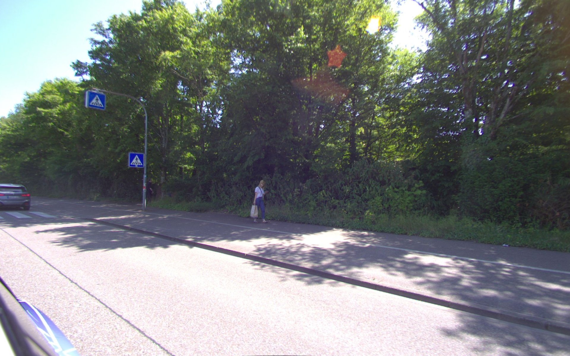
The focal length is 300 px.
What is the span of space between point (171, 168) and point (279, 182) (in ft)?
34.9

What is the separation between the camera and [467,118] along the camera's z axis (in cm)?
972

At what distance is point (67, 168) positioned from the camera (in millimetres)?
27415

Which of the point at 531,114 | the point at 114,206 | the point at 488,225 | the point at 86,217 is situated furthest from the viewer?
the point at 114,206

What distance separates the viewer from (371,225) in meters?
9.32

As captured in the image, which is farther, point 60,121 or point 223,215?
point 60,121

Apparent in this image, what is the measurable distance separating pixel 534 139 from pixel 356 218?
5362mm

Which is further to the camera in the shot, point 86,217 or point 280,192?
point 86,217

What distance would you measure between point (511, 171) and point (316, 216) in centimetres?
593

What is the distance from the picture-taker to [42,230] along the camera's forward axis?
414 inches

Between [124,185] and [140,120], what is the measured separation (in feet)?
31.2

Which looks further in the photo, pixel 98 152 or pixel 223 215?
pixel 98 152

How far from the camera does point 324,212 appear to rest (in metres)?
11.1

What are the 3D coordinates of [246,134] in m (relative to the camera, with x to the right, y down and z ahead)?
(-1.66, -2.05, 14.62)

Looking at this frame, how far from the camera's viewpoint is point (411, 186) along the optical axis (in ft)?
33.1

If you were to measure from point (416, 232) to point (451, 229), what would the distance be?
86 cm

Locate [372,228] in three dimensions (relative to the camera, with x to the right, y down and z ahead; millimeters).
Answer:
(2840, 1547, 9153)

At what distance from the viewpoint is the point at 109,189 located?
28890 millimetres

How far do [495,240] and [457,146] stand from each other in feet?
14.3

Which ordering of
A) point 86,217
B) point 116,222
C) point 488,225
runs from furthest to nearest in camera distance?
point 86,217, point 116,222, point 488,225

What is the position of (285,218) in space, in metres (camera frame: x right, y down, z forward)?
(0.20, 1.56, 11.48)

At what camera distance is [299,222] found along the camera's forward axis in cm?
1084

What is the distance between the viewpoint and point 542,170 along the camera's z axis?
7.76 metres
